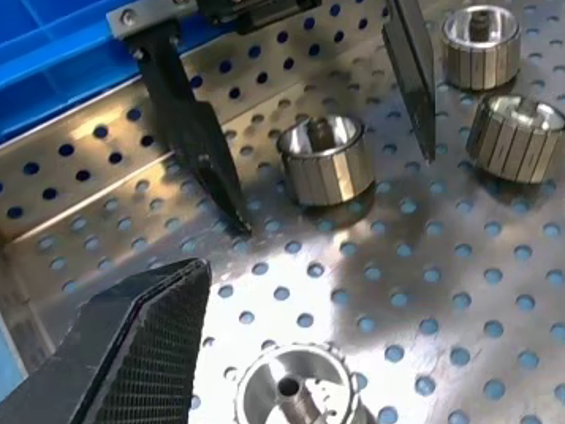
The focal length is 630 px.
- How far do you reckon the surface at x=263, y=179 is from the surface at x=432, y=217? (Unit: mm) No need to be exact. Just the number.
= 73
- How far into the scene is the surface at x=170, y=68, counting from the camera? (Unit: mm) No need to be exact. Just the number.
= 239
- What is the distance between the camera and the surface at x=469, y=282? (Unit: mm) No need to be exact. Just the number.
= 209
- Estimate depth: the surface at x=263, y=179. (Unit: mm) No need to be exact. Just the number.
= 261
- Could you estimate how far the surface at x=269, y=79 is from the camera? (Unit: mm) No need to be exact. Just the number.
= 288
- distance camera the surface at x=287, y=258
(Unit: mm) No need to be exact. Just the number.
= 233
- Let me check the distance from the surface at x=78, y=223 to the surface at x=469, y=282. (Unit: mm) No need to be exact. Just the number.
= 158
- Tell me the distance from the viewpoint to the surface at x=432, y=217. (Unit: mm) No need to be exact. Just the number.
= 231
